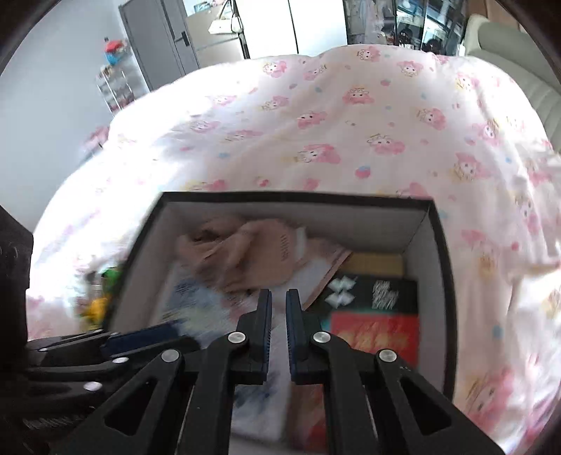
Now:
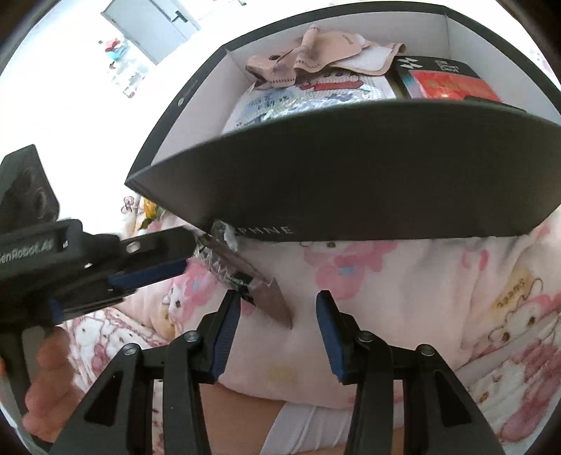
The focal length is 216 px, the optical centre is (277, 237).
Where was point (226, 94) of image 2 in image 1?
[158, 265]
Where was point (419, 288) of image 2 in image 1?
out of view
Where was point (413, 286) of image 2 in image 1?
out of view
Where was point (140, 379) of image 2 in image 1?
on the gripper
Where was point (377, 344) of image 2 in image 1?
on the gripper
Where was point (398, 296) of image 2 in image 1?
out of view
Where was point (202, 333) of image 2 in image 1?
on the gripper
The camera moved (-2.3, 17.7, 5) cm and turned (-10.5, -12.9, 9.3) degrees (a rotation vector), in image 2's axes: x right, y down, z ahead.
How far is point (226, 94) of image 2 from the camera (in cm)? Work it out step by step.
Same point in image 1: (158, 265)
Lens distortion: too large to triangulate
Estimated depth: about 20.9 cm
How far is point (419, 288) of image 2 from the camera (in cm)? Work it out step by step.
Same point in image 1: out of view, so can't triangulate
Estimated depth: about 10.8 cm
